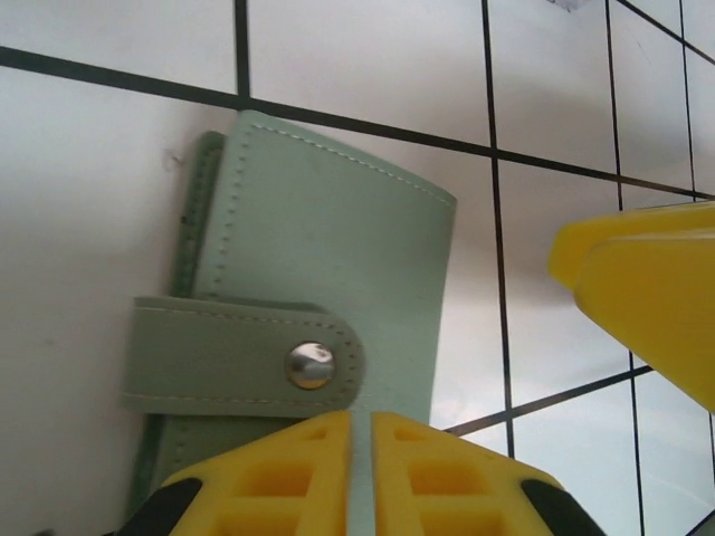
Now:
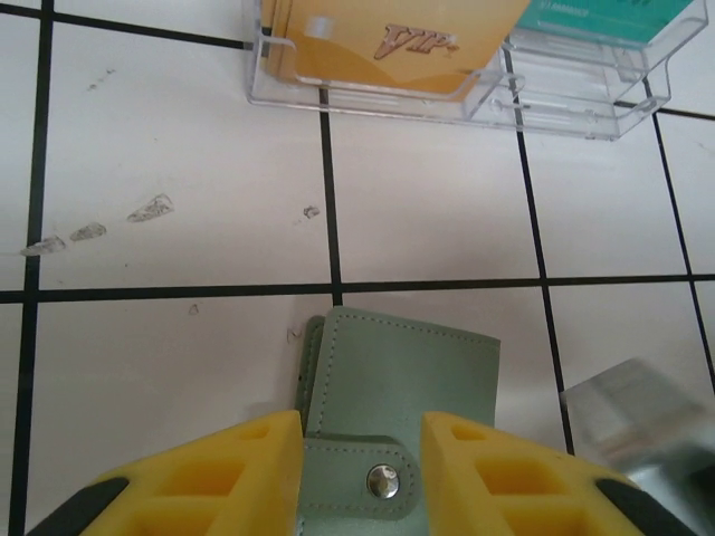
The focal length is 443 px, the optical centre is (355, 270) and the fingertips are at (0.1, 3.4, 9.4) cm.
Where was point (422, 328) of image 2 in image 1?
[368, 164]
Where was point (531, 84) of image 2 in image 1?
out of view
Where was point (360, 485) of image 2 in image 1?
[276, 369]
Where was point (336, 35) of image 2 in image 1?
out of view
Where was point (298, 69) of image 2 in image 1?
out of view
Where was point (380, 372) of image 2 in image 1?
[308, 217]
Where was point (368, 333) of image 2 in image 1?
[294, 158]
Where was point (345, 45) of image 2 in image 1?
out of view
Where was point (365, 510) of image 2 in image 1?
[282, 404]
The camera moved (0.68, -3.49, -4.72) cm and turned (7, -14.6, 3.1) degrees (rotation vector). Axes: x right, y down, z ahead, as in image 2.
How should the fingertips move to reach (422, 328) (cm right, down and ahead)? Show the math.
In image 1: (368, 164)
Lens distortion: small
With the camera's turn undone = (368, 164) rotated by (-7, 14.6, -3.1) degrees = (478, 213)
Disparity in y = 213 - 328 = -115 px
Pixels from centre = 213 - 270 = -57 px
Depth = (focal length × move down - pixels from centre × move ahead) / disparity = (443 × (-3.49) - (-57) × (-4.72)) / (-115) = (-1546.07 - 269.04) / (-115) = -1815.11 / (-115) = 15.8 cm
Right of the camera = (x - centre x) × depth / focal length = (422 - 355) × 15.8 / 443 = 2.4 cm
Down from the camera = (y - centre y) × depth / focal length = (328 - 270) × 15.8 / 443 = 2.1 cm
Offset = (right, down, depth) - fingertips = (2.4, 2.1, 15.8) - (0.1, 3.4, 9.4) = (2.3, -1.3, 6.4) cm
If I closed now, would that point be between the fingertips? no
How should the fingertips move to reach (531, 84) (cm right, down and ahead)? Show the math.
In image 1: out of view, so can't triangulate
Depth by eye ≈ 22.3 cm
Right of the camera = (x - centre x) × depth / focal length = (531 - 355) × 22.3 / 443 = 8.9 cm
Down from the camera = (y - centre y) × depth / focal length = (84 - 270) × 22.3 / 443 = -9.4 cm
Offset = (right, down, depth) - fingertips = (8.9, -9.4, 22.3) - (0.1, 3.4, 9.4) = (8.8, -12.8, 12.9) cm
If I closed now, would that point be between the fingertips? no
